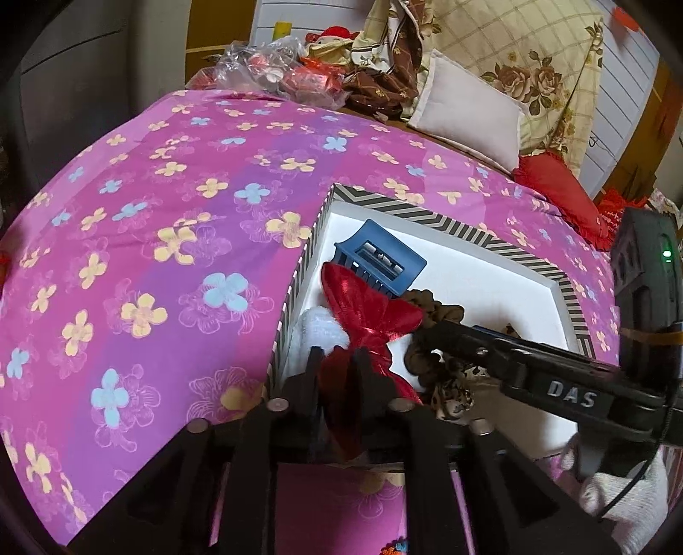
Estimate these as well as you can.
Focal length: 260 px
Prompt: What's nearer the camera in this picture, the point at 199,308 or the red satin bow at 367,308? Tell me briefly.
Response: The red satin bow at 367,308, I think.

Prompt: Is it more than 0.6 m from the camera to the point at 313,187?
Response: No

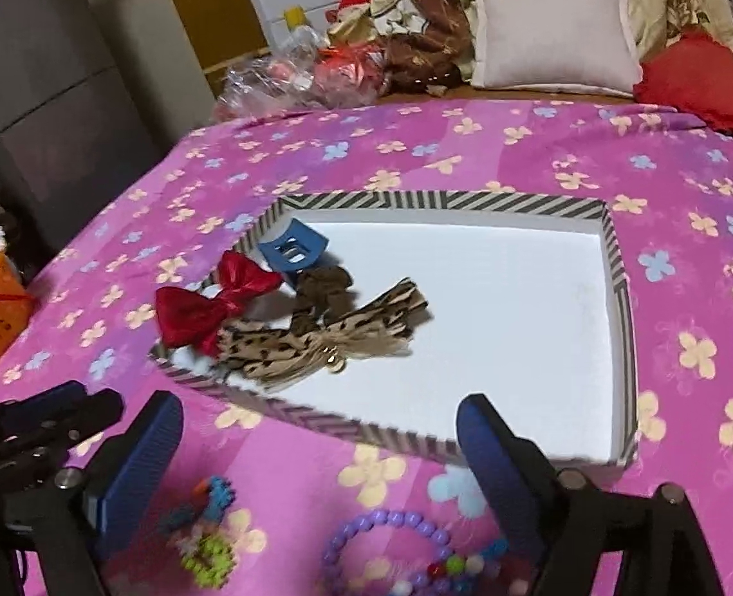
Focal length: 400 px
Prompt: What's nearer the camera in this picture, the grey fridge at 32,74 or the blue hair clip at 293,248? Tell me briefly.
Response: The blue hair clip, I think.

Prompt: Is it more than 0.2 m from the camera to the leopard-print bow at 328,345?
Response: Yes

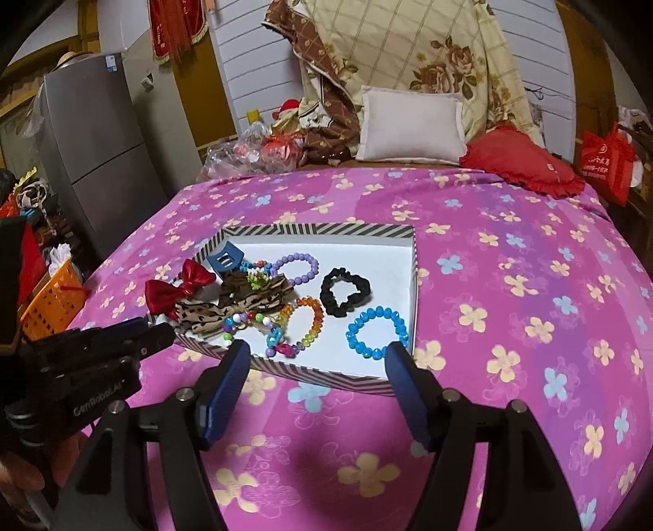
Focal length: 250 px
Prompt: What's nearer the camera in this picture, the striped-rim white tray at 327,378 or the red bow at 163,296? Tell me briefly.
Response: The striped-rim white tray, I think.

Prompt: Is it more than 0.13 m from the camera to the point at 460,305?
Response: Yes

